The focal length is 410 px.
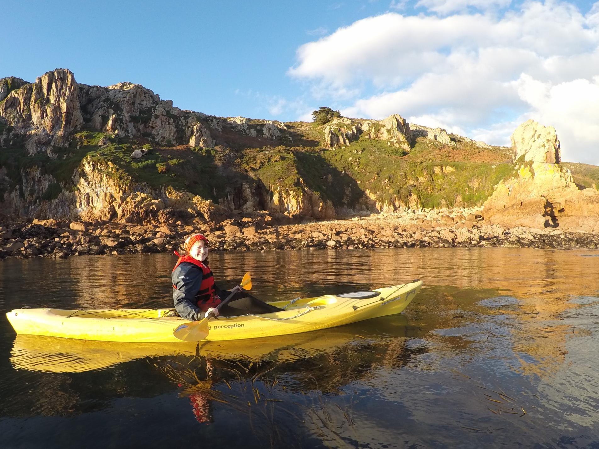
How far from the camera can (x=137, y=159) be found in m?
34.5

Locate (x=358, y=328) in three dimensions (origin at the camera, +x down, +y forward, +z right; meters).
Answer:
(1.77, 6.89, 0.99)

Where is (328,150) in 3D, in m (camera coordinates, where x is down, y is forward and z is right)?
(-9.69, 54.96, 3.68)

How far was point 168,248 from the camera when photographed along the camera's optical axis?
23412 mm

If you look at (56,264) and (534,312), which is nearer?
(534,312)

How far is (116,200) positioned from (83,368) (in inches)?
1081

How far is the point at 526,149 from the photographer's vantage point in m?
35.4

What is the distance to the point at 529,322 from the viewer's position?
7.10m

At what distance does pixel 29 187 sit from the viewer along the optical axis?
105 feet

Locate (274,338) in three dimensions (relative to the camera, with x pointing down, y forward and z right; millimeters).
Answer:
(1789, 6215, -393)

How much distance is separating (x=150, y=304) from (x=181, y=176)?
28.2 metres

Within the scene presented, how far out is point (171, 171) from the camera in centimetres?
3497

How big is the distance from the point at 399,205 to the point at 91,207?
102 feet

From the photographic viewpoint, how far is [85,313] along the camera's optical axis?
6.36 m

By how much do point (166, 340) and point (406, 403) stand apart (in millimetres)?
3538

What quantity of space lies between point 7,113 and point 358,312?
1733 inches

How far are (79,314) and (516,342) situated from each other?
6.74 meters

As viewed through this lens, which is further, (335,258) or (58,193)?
(58,193)

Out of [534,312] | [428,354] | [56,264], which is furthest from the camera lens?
[56,264]

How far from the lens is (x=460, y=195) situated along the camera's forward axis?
43.3 meters

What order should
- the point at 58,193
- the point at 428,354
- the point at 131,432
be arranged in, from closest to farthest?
1. the point at 131,432
2. the point at 428,354
3. the point at 58,193

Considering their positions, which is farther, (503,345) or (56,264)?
(56,264)

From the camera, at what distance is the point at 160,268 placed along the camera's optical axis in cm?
1572
